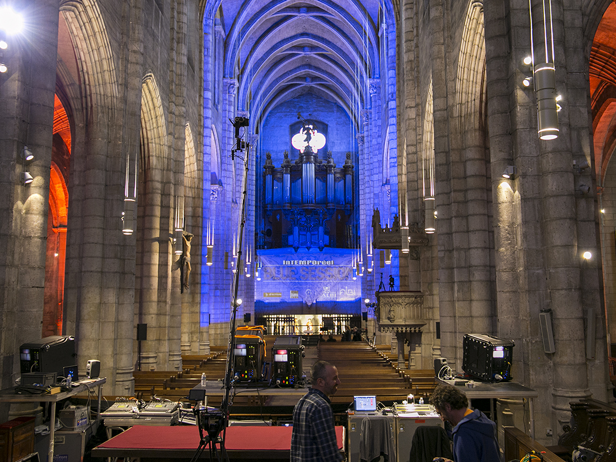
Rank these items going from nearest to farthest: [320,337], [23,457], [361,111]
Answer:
[23,457], [320,337], [361,111]

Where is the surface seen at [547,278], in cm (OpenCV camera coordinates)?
(344, 69, 777)

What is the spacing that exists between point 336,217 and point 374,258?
13.3 m

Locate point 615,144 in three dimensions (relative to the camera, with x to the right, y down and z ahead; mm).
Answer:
(11322, -3180, 19902)

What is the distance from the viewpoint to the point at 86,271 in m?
11.9

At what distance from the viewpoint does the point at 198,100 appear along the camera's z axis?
2155cm

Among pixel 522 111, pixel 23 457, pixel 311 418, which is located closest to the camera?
pixel 311 418

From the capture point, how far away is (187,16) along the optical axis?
18.5 meters

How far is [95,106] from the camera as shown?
1261cm

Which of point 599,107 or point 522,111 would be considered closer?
point 522,111

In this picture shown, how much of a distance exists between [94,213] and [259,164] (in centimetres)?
3044

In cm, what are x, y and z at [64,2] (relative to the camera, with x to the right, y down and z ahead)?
(-508, -475, 1137)

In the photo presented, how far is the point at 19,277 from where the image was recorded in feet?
26.8

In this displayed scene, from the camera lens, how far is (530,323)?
310 inches

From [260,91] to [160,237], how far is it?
24.7m

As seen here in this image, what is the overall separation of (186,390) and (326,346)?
12429 millimetres

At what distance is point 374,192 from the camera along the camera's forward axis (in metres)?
29.3

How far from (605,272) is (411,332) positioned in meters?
8.94

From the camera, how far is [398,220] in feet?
55.5

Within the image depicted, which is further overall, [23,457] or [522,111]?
[522,111]

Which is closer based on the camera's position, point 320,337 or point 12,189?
point 12,189

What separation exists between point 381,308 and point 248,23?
21.9 meters

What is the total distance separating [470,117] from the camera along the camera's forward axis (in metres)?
12.3
